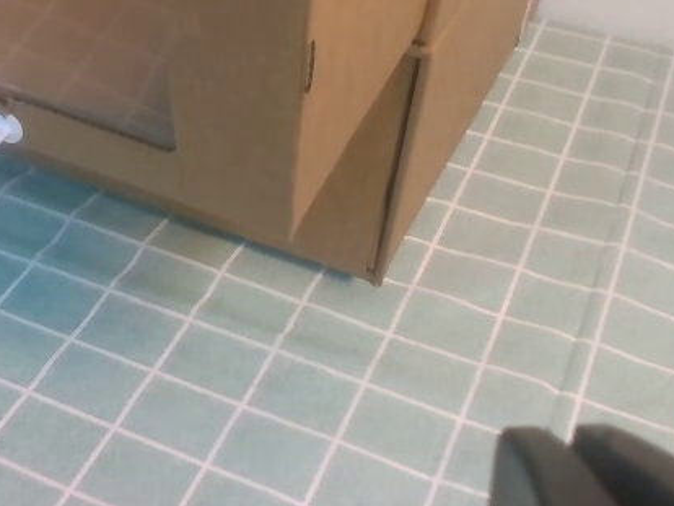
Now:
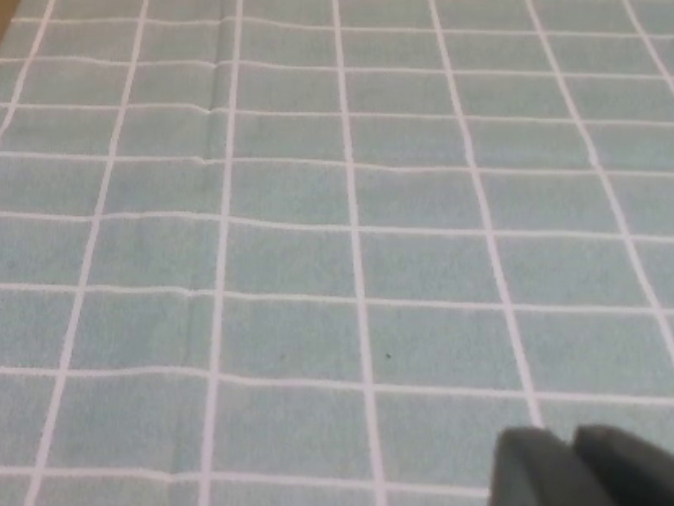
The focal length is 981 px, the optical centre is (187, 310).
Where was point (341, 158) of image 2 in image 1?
hidden
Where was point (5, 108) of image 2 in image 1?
[382, 336]
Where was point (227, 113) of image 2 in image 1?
[574, 399]
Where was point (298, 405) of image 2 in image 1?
out of view
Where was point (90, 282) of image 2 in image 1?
out of view
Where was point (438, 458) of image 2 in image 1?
out of view
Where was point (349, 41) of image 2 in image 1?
out of view
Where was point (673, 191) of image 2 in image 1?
out of view
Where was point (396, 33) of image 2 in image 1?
out of view
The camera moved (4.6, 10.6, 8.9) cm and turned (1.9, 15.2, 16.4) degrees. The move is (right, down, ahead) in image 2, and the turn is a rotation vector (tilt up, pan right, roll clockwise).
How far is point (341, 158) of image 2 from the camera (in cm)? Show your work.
Match in image 1: hidden, so can't triangulate
Depth by eye ~ 38.7 cm
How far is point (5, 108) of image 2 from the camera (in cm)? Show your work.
Match in image 1: (382, 336)
Lens distortion: small
Without the rotation = (382, 336) rotated by (-1.9, -15.2, -16.4) degrees = (127, 349)
Shift in y = 349 - 108 = 241 px
Pixels from centre = 349 - 310 = 39 px
Depth = (focal length * move down - pixels from centre * move ahead) / shift = (981 * 10.6 - 39 * 8.9) / 241 = (10398.6 - 347.1) / 241 = 10051.5 / 241 = 41.7 cm
